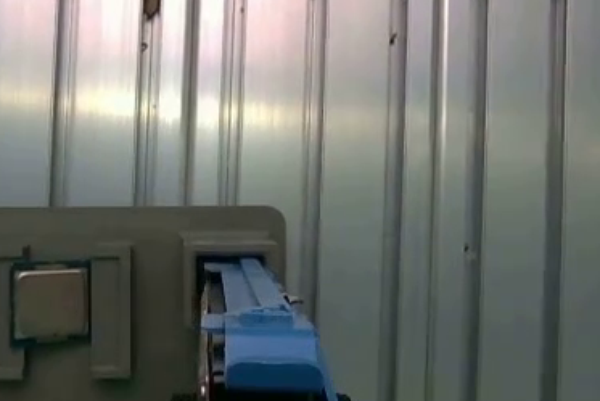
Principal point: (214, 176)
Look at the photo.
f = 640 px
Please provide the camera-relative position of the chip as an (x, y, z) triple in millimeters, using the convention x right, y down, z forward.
(-73, 55, 282)
